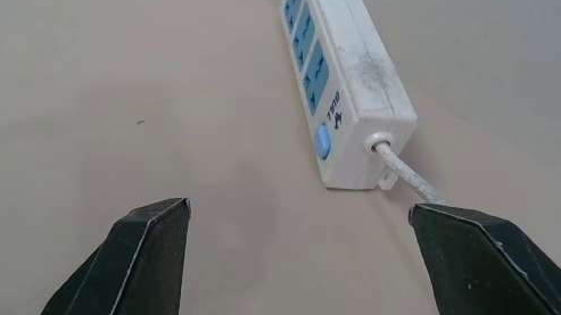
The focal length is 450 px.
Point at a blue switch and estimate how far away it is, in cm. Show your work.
Pixel: (321, 141)
Opposite edges: (322, 124), (322, 158)
Apparent span = 158 - 124 = 34 px
Real span: about 1.8 cm
Distance = focal length * real span / apparent span = 450 * 1.8 / 34 = 23.8 cm
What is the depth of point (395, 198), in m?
0.248
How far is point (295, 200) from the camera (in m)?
0.237
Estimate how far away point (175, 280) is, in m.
0.089
